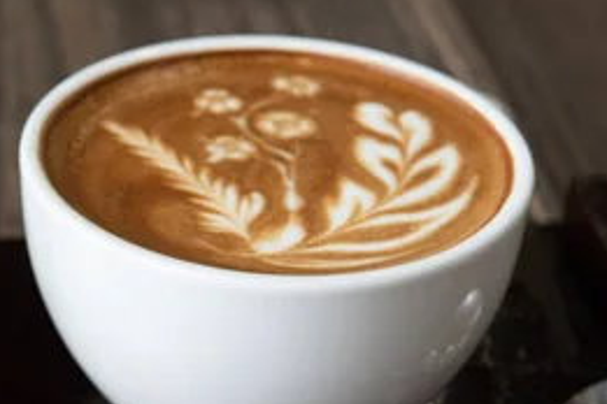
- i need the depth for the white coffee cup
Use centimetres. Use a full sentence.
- By my estimate, the white coffee cup is 52.6 cm from the camera.
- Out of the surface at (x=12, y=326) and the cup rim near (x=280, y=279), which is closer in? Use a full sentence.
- When the surface at (x=12, y=326) and the cup rim near (x=280, y=279) are compared by distance to the camera, the closer is the cup rim near (x=280, y=279).
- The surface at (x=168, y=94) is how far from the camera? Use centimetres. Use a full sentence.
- Measured from the camera, the surface at (x=168, y=94) is 59.6 cm away.
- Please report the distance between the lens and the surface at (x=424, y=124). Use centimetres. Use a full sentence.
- The z-distance from the camera to the surface at (x=424, y=124) is 58.4 cm.
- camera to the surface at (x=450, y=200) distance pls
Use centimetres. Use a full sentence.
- In this image, the depth of the surface at (x=450, y=200) is roughly 55.9 cm.
